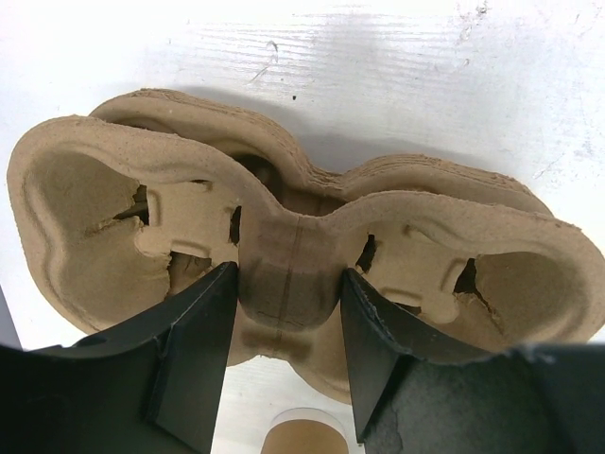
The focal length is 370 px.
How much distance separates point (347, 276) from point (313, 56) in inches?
4.58

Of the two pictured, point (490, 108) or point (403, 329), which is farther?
point (490, 108)

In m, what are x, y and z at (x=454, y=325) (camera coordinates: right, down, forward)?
(0.069, 0.042, 0.166)

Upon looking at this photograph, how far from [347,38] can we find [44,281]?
0.175 m

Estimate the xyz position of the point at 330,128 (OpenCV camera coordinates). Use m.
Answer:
(0.016, -0.055, 0.198)

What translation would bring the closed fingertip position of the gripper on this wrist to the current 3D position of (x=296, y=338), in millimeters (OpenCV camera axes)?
(3, 27, 6)

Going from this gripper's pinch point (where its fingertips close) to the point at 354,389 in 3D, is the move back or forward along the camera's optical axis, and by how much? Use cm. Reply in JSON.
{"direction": "back", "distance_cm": 4.1}

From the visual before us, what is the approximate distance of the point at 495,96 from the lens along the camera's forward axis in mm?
183

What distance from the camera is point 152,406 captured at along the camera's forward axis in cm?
6.8

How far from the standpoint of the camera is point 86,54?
0.194 m

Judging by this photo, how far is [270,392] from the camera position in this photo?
0.943ft

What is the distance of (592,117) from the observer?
0.598 ft

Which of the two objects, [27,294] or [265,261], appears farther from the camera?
[27,294]

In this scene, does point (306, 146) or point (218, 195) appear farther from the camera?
point (306, 146)

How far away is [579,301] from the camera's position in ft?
0.396

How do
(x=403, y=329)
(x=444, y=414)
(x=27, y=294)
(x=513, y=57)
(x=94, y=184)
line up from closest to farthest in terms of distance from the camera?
1. (x=444, y=414)
2. (x=403, y=329)
3. (x=94, y=184)
4. (x=513, y=57)
5. (x=27, y=294)

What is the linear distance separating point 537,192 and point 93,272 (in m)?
0.227

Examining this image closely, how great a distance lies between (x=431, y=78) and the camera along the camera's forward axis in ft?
0.599

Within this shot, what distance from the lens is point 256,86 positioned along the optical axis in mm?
192

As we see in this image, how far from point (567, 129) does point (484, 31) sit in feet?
0.216

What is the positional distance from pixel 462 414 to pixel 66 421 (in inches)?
2.01

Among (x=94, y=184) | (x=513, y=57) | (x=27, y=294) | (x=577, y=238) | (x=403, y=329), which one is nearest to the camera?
(x=403, y=329)

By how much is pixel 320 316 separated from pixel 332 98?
11.2 centimetres

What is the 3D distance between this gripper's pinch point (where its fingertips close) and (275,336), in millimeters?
28

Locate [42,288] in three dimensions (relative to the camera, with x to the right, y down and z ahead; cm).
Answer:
(-11.0, 2.4, 15.6)

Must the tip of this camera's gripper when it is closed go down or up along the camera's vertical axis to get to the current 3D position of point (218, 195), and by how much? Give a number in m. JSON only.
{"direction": "up", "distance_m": 0.032}

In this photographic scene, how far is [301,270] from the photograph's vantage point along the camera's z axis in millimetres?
133
